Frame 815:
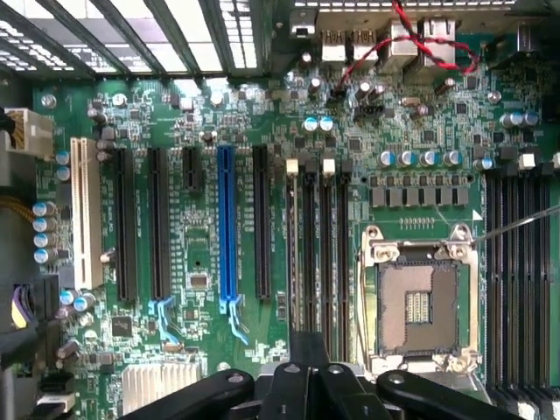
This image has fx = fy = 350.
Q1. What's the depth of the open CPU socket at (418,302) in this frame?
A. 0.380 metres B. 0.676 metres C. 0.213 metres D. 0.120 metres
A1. C. 0.213 metres

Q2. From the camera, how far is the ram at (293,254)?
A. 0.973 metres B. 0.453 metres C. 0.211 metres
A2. C. 0.211 metres

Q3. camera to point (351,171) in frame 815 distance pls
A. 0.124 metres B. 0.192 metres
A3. B. 0.192 metres

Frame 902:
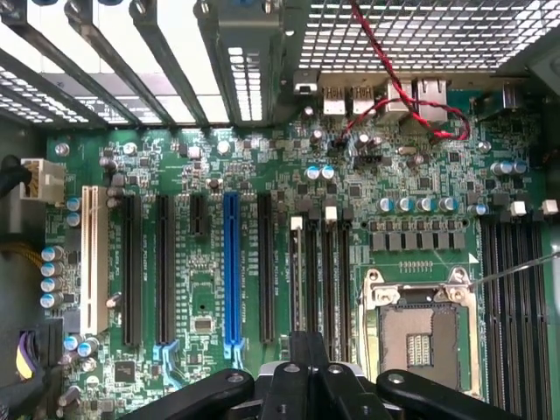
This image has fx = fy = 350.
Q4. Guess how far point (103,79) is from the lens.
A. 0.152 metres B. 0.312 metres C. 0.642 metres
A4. A. 0.152 metres

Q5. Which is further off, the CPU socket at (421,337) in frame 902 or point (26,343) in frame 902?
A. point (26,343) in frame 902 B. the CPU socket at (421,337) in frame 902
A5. B. the CPU socket at (421,337) in frame 902

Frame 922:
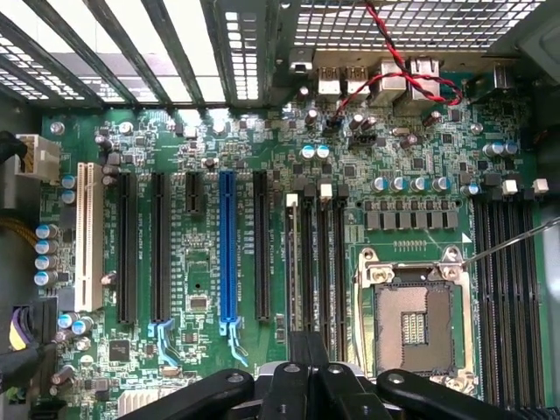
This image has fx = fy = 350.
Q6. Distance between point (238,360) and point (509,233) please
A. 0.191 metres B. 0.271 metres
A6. A. 0.191 metres

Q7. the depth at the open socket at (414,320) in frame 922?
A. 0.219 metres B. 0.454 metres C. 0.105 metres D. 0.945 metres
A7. A. 0.219 metres

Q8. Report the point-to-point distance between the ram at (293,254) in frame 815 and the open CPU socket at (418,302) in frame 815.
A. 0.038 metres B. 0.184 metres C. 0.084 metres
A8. C. 0.084 metres

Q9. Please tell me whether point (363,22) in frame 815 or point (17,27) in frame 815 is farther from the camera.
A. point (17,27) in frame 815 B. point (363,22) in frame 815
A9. B. point (363,22) in frame 815

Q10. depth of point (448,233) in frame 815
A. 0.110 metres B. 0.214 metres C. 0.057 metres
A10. B. 0.214 metres

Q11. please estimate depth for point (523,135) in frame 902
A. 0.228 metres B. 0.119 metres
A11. A. 0.228 metres

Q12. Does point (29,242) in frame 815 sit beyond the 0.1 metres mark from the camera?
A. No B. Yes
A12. B. Yes

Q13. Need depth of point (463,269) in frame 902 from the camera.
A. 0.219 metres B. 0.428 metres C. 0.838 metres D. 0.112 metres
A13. A. 0.219 metres

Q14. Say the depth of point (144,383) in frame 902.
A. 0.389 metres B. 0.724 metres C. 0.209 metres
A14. C. 0.209 metres

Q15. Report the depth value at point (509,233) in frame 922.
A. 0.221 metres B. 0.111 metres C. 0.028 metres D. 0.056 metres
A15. A. 0.221 metres

